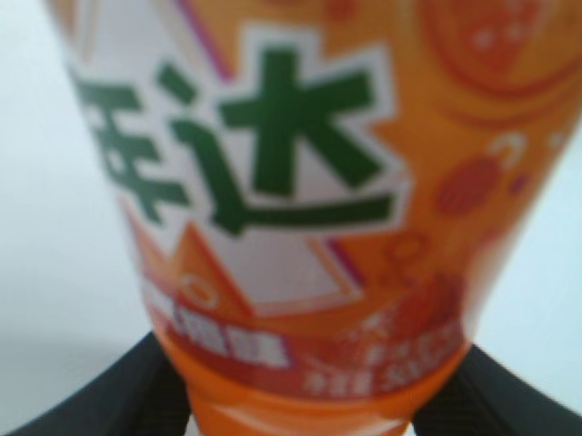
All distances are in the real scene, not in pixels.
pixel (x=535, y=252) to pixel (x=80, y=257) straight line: 21 centimeters
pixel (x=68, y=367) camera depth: 17 centimeters
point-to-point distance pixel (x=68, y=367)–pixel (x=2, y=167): 14 centimeters
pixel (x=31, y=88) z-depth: 31 centimeters
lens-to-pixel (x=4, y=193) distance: 23 centimeters
